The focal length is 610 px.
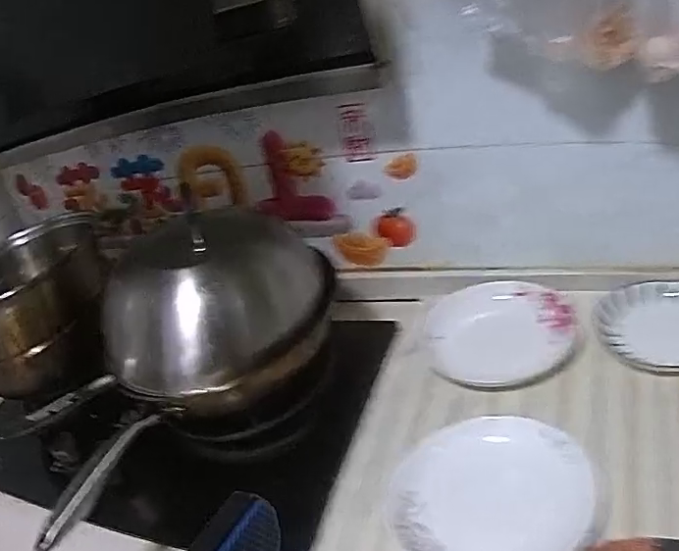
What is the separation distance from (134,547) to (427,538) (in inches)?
15.13

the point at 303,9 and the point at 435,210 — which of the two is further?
the point at 435,210

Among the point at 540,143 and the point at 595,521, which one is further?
the point at 540,143

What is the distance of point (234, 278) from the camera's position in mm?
706

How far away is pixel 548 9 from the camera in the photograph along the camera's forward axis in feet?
2.001

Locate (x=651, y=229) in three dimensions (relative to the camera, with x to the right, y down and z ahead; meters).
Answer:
(0.437, -0.071, 0.784)

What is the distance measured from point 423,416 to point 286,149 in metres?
0.449

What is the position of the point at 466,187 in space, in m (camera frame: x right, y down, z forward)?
(0.179, -0.127, 0.856)

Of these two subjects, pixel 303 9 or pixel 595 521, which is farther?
pixel 303 9

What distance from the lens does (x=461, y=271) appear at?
93.5 cm

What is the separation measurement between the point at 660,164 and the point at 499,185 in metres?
0.228

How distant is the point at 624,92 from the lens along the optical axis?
0.692 meters

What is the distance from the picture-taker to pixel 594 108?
0.720 metres

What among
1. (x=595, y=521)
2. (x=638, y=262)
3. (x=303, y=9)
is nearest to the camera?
(x=595, y=521)

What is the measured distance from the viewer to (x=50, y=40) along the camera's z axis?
0.676 meters

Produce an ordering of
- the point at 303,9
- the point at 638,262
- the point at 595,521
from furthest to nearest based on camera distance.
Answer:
the point at 638,262 → the point at 303,9 → the point at 595,521

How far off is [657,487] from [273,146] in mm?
718

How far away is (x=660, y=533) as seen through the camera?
51.7 cm

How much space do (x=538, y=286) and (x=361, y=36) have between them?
463 mm

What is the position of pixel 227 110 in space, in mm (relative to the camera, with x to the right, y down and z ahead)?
(-171, -234, 852)

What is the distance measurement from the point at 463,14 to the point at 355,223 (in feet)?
1.207

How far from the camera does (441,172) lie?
0.858 m

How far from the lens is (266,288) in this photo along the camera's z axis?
0.714 metres
